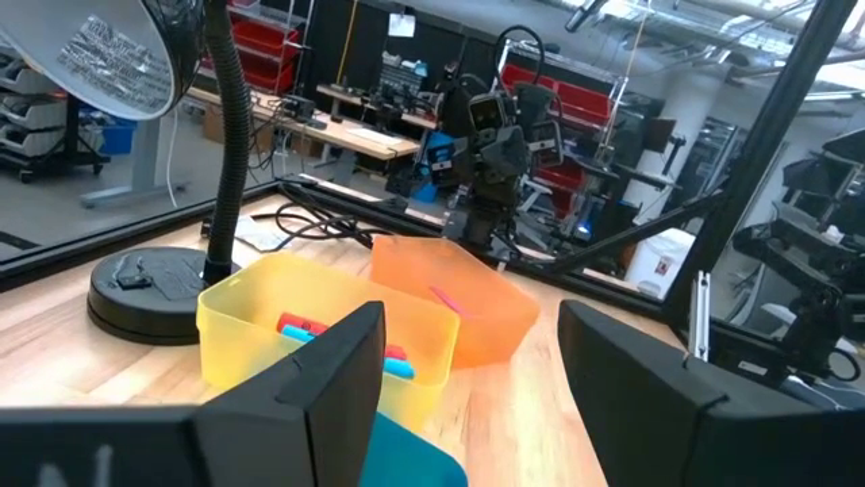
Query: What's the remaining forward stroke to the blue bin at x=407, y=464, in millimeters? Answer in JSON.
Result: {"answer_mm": 103}
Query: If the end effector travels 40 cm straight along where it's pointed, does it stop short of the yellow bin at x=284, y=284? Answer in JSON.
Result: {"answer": false}
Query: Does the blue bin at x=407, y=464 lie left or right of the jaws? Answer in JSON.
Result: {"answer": "left"}
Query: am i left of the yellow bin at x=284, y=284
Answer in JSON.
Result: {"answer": false}
